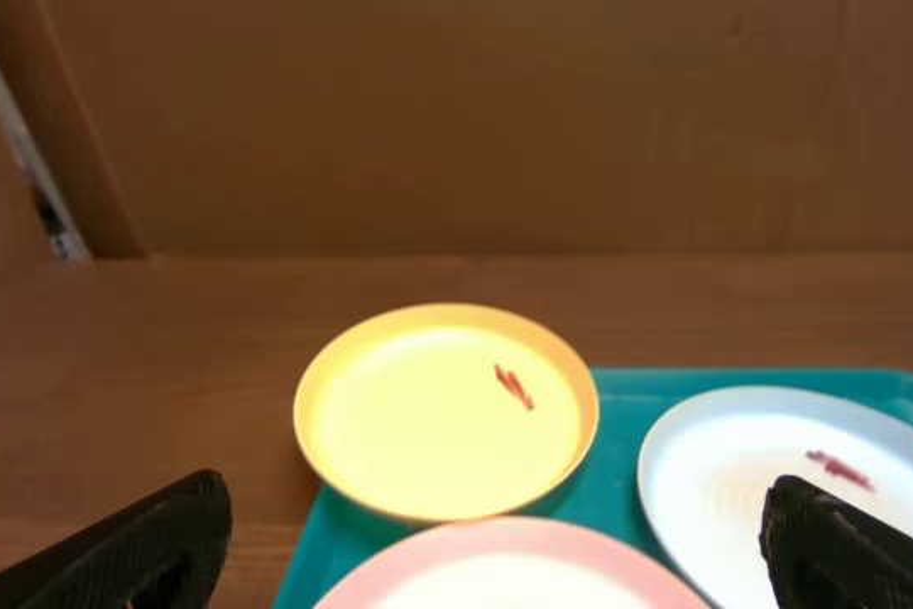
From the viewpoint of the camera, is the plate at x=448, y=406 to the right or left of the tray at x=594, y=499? left
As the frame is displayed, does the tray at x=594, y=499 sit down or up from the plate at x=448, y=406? down
